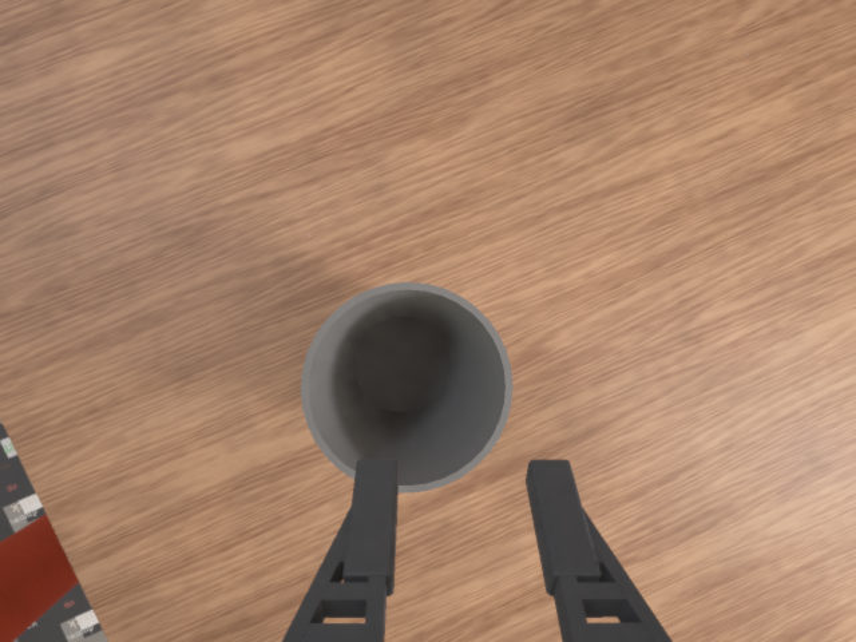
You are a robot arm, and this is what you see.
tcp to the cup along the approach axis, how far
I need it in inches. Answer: 5.6 inches.
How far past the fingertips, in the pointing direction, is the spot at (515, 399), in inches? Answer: About 5.6 inches along the axis.
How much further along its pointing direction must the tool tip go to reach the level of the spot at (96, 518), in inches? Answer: Still 3.8 inches.
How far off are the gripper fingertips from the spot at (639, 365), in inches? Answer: About 8.7 inches straight-line.
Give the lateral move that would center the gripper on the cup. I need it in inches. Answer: Approximately 0.7 inches to the left.
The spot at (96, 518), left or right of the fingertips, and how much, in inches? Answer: Close to 7.4 inches to the left.
